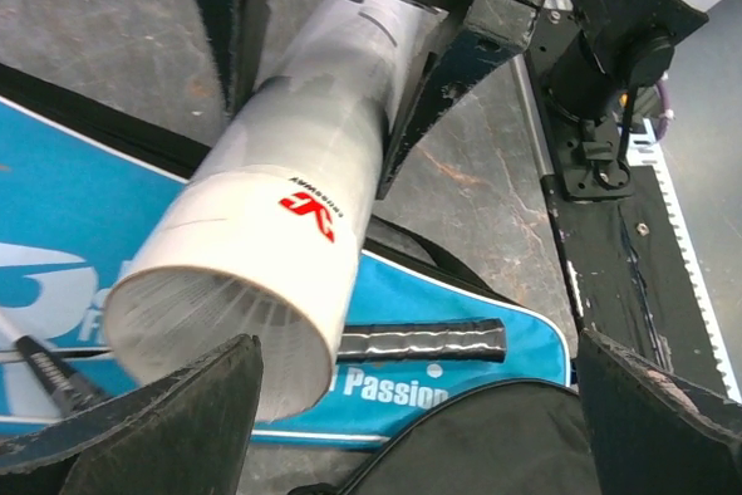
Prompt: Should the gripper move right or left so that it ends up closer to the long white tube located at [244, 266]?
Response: left

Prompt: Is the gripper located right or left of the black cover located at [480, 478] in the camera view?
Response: left

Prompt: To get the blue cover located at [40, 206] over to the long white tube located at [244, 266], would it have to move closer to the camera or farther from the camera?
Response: closer

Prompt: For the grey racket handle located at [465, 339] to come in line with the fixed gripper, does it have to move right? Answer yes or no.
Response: no

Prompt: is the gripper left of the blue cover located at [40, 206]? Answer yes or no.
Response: no

